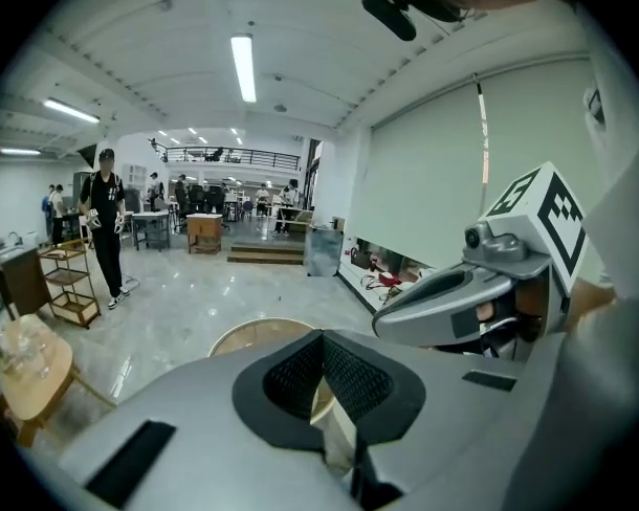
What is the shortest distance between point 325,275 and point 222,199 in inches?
117.60

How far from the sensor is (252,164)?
3946 millimetres

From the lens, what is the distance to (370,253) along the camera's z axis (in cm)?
210.1

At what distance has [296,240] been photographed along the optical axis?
379.1 cm

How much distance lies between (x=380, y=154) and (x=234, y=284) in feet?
8.896

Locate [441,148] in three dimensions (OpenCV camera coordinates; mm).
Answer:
(1163, -1022, 1105)

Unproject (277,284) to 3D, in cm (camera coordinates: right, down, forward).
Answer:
(-59.6, 40.7, 216.7)

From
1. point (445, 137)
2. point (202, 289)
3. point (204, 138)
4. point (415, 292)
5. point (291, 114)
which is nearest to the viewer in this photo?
point (415, 292)

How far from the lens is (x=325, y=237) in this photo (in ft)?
8.020

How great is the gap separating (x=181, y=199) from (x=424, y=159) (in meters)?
4.428

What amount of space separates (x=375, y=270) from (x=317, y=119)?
9.950 feet

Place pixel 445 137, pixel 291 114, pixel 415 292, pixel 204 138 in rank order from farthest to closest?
1. pixel 204 138
2. pixel 291 114
3. pixel 445 137
4. pixel 415 292

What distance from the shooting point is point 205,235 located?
2582 mm

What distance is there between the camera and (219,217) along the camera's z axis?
2730 mm

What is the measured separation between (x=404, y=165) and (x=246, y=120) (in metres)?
2.995

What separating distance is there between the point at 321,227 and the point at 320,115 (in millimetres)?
2180

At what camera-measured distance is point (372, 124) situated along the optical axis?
6.553 feet

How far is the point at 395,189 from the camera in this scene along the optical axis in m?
1.732

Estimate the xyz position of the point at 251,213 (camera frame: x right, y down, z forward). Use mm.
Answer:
(-2057, -1290, 4516)

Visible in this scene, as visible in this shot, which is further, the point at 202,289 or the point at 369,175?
the point at 369,175

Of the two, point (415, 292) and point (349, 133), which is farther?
point (349, 133)

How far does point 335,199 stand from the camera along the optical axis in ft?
9.574

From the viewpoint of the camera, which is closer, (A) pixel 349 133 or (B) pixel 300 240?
(A) pixel 349 133
